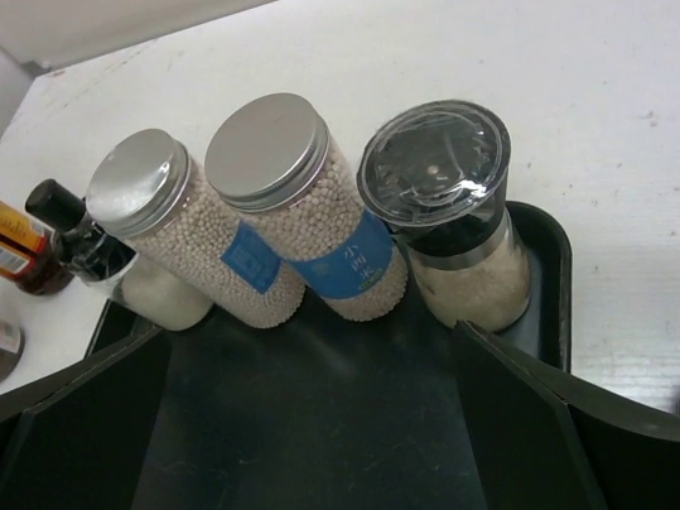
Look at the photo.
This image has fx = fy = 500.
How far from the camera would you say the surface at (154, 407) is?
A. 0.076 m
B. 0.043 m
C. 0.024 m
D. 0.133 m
D. 0.133 m
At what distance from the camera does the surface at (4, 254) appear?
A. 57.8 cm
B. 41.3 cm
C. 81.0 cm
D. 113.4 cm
B. 41.3 cm
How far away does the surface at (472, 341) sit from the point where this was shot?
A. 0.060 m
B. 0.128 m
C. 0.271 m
B. 0.128 m
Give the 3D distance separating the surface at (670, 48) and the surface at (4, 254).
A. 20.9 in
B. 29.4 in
A. 20.9 in
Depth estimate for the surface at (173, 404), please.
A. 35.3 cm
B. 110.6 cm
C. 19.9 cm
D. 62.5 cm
A. 35.3 cm
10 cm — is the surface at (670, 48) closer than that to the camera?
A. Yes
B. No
B. No
